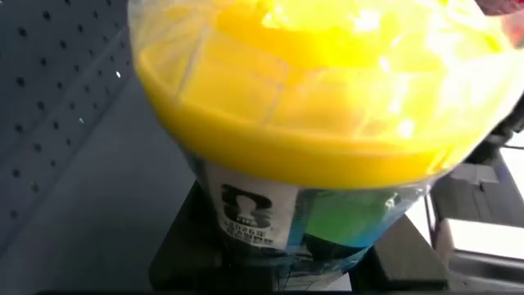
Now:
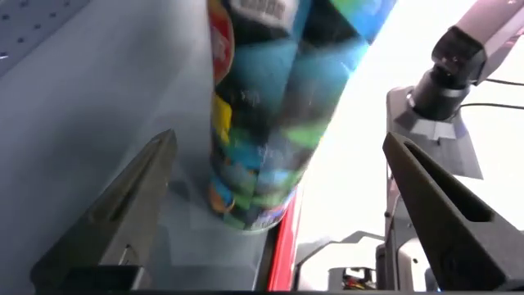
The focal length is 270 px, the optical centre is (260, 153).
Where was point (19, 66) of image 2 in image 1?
[69, 175]
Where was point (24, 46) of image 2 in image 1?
[73, 151]
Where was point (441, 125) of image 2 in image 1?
[482, 169]
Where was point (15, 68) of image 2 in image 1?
[66, 177]
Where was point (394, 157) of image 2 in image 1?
on the gripper
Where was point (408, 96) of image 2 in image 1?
hidden
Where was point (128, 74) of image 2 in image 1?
[182, 173]
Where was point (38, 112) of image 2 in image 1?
[97, 234]
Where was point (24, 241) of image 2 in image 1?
out of view
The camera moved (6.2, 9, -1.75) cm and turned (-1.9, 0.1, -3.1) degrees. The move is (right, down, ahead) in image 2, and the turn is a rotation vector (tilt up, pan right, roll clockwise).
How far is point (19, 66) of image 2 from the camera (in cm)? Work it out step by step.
Same point in image 1: (69, 175)
Lens distortion: small
Corrected for the turn = (69, 175) rotated by (1.9, -0.1, 3.1) degrees = (68, 156)
Shift in y = 156 - 66 = 90 px
Pixels from centre = 156 - 153 = 3 px
Depth = (focal length × move down - pixels from centre × move ahead) / shift = (270 × 9 - 3 × (-1.75)) / 90 = (2430 - (-5.25)) / 90 = 2435.25 / 90 = 27.1 cm
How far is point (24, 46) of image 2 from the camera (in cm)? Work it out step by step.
Same point in image 1: (73, 151)
Lens distortion: small
Corrected for the turn = (73, 151) rotated by (1.9, -0.1, 3.1) degrees = (73, 132)
Shift in y = 132 - 46 = 86 px
Pixels from centre = 132 - 153 = -21 px
Depth = (focal length × move down - pixels from centre × move ahead) / shift = (270 × 9 - (-21) × (-1.75)) / 86 = (2430 - 36.75) / 86 = 2393.25 / 86 = 27.8 cm
